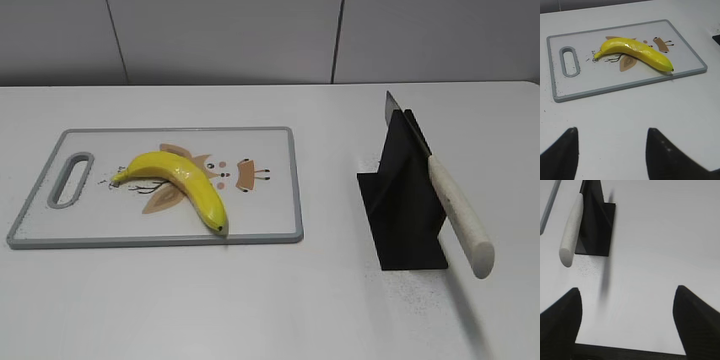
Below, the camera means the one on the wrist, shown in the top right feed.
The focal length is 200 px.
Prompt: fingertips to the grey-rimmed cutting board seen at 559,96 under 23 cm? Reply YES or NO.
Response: NO

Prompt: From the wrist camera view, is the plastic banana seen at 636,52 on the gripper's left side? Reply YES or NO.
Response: NO

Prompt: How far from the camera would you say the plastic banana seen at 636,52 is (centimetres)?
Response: 46.8

